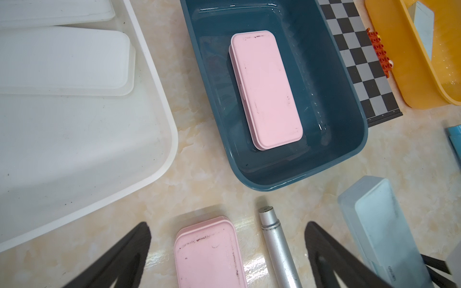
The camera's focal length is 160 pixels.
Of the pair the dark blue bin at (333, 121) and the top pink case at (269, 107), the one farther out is the dark blue bin.
